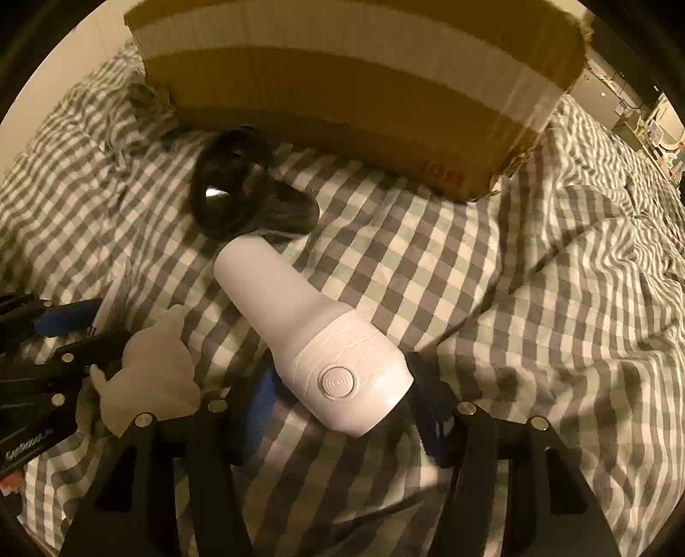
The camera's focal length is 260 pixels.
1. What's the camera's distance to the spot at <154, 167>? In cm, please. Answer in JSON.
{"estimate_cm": 17.0}
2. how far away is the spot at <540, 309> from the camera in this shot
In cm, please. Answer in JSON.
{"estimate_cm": 11.3}
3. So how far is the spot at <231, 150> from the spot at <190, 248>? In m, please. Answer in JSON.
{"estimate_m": 0.065}
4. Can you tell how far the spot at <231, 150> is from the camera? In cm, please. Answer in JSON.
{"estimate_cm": 11.4}
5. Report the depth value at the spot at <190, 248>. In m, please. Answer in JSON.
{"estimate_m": 0.143}
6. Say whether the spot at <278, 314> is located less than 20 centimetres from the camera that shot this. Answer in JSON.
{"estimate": true}
